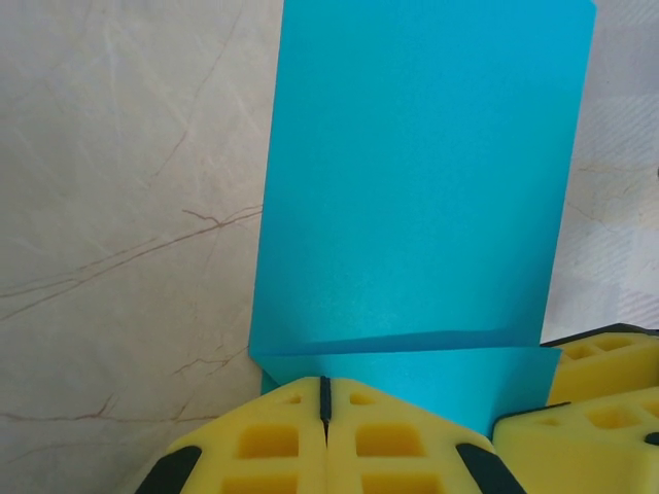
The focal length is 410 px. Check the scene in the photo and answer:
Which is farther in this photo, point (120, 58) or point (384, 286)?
point (384, 286)

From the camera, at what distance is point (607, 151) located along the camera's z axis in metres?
0.21

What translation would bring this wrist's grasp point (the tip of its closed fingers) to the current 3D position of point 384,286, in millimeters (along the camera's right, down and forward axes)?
(16, -25, 17)

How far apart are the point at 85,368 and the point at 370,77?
0.08 metres

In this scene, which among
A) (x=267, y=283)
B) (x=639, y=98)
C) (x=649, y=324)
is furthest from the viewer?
(x=649, y=324)

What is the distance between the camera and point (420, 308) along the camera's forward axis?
0.397 ft

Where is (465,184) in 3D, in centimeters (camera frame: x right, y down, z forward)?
(4.4, -2.0, 12.6)

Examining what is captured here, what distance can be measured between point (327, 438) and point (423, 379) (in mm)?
68

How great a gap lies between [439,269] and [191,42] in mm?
91

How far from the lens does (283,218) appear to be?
87 mm

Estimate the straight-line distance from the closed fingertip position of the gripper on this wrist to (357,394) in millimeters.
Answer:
14

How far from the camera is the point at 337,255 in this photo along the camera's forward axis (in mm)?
98

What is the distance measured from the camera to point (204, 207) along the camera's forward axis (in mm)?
75

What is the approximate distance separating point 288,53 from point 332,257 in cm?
4.5

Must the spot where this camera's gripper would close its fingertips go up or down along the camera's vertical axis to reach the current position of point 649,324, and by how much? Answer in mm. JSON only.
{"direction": "down", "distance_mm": 36}

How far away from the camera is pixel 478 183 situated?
131 millimetres

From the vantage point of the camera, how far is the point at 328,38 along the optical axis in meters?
0.09

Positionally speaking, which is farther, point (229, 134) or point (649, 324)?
point (649, 324)

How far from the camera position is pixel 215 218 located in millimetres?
77

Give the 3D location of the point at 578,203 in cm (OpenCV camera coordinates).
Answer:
(12.5, -2.2, 19.7)

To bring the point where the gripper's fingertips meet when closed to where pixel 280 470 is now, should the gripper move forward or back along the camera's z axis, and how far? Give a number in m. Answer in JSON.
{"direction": "back", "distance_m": 0.035}

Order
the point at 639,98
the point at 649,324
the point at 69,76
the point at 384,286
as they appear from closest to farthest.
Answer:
the point at 69,76 → the point at 384,286 → the point at 639,98 → the point at 649,324

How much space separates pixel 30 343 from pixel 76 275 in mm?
12

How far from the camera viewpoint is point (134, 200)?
6.7 cm

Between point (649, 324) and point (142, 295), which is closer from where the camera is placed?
point (142, 295)

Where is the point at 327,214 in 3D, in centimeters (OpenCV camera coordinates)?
(0.1, -0.8, 9.4)
